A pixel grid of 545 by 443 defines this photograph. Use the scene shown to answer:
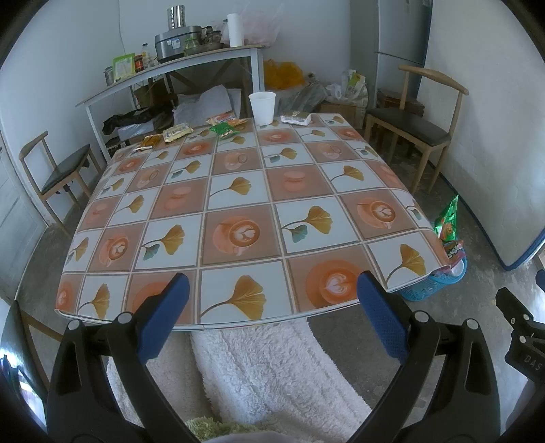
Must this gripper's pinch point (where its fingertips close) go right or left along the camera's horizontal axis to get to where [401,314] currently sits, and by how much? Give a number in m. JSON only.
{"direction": "right", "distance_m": 0.053}

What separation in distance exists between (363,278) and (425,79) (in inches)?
75.53

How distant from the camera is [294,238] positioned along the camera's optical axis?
0.255 metres

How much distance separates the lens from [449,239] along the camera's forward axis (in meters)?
0.503

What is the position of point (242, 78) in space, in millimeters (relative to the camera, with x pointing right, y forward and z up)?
(-257, 1413, 1121)

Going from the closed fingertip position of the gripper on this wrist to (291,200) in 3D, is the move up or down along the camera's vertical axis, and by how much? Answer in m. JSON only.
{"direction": "up", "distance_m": 0.059}

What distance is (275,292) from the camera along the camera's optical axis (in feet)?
0.667

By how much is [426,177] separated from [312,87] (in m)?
1.035

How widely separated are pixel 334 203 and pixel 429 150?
71.4 centimetres

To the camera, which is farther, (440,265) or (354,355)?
(354,355)

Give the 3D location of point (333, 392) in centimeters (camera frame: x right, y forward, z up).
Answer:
(5.9, 14.8, -17.5)

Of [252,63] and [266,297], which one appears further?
[252,63]

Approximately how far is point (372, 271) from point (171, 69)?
3.733 feet

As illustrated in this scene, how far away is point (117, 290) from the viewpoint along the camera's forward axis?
7.84 inches

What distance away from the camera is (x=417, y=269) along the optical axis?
0.204 m

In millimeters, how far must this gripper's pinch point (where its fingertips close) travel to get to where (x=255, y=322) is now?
86

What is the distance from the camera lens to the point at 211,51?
67.6 cm

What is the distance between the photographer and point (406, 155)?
1.329 meters

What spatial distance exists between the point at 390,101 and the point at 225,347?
1.508m

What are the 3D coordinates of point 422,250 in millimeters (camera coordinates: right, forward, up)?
(194, 222, -45)

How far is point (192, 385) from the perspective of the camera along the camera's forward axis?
6.32 inches

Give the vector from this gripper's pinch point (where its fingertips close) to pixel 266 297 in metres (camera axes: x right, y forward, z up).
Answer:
(-0.007, 0.069, -0.046)

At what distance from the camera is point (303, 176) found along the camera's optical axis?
1.151ft

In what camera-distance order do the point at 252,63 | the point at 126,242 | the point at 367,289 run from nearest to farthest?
the point at 367,289
the point at 126,242
the point at 252,63

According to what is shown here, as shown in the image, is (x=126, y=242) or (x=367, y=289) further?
(x=126, y=242)

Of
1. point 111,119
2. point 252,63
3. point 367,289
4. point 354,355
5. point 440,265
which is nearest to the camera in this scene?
point 367,289

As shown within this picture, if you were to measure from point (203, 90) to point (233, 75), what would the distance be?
301mm
